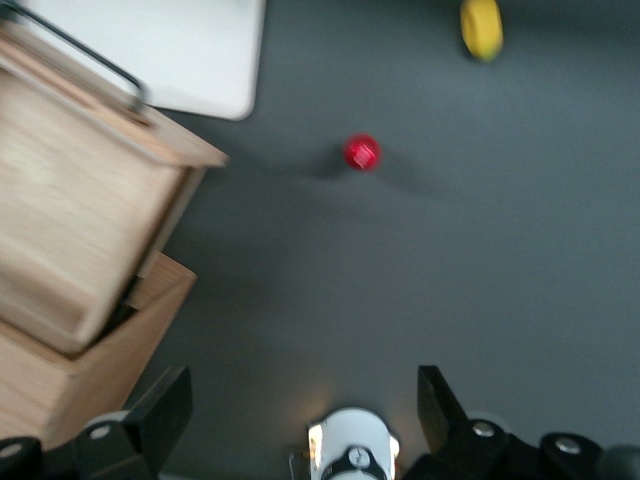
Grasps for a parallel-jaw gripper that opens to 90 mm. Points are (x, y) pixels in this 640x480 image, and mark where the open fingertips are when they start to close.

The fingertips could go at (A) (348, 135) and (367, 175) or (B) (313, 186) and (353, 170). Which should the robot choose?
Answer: A

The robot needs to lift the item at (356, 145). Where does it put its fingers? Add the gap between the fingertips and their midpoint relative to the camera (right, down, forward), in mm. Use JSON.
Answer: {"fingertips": [[347, 171], [375, 133]], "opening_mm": 64, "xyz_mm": [50, -119, 524]}

